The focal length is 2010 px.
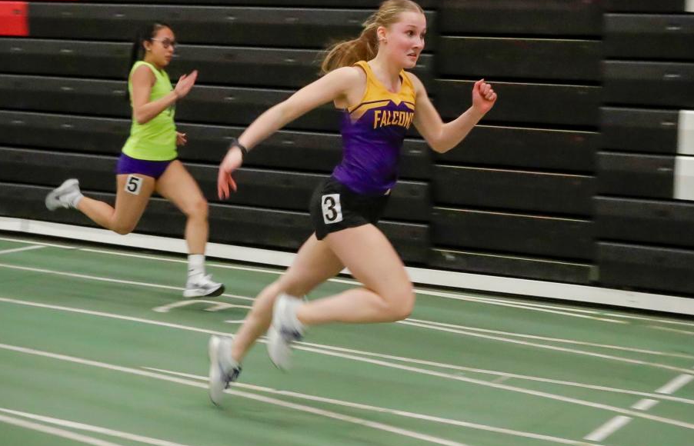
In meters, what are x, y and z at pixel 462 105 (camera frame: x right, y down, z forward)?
(0.85, -0.86, 14.71)

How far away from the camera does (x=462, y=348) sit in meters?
11.6

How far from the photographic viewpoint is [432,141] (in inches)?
374

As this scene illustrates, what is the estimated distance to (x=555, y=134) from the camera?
555 inches

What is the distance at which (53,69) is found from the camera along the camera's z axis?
17.8m

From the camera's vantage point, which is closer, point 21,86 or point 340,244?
point 340,244

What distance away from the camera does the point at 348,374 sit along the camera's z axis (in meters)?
10.5

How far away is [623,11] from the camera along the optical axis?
13464mm

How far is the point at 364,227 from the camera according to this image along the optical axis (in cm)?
857

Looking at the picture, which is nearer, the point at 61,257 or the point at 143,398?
the point at 143,398

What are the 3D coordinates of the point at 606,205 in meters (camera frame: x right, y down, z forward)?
(1.78, -0.12, 13.79)

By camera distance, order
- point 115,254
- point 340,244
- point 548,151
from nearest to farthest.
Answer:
point 340,244
point 548,151
point 115,254

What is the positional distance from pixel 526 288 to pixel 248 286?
202 cm

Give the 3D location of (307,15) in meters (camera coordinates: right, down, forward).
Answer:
(-0.31, -1.60, 15.57)

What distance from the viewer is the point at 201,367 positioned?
10637mm

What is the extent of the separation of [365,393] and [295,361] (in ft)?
3.84

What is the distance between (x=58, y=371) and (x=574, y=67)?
503cm

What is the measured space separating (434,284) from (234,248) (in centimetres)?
216

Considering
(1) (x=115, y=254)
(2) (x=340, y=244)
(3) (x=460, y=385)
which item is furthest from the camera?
(1) (x=115, y=254)

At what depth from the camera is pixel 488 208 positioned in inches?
579

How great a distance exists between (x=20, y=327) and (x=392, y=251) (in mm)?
4050

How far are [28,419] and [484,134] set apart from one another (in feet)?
20.5

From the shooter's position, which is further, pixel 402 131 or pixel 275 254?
pixel 275 254
